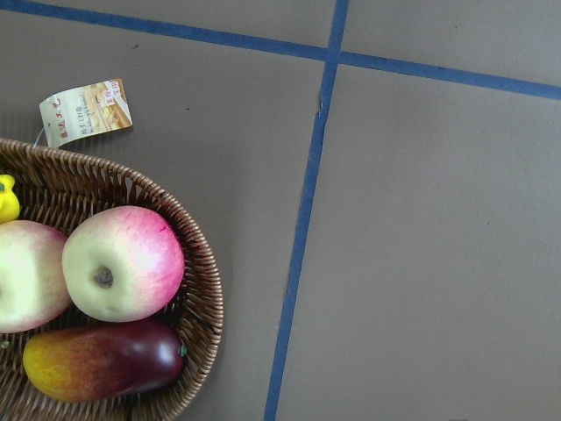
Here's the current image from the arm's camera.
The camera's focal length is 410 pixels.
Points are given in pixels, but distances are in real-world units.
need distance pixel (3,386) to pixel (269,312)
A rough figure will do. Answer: 23cm
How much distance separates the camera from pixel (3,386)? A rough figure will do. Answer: 34cm
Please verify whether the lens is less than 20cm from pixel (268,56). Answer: No
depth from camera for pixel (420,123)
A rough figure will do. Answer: 33cm
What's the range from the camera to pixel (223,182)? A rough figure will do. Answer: 34cm
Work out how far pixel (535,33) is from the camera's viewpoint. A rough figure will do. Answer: 32cm
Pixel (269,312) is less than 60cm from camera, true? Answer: Yes
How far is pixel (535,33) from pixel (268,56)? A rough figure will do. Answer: 21cm
